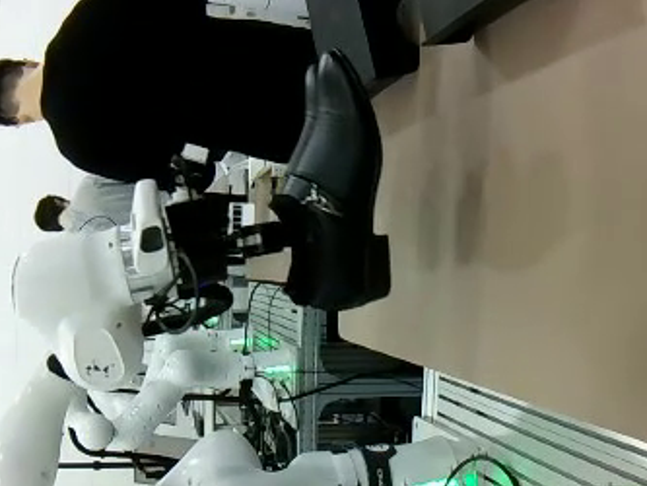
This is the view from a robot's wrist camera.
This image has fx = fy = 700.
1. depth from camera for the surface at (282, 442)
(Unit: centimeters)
220.3 cm.
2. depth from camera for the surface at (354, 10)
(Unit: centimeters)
92.2 cm.
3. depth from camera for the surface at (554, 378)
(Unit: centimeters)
57.8 cm.
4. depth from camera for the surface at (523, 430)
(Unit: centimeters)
87.0 cm.
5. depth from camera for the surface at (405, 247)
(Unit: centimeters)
93.9 cm.
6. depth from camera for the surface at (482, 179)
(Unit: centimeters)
73.2 cm.
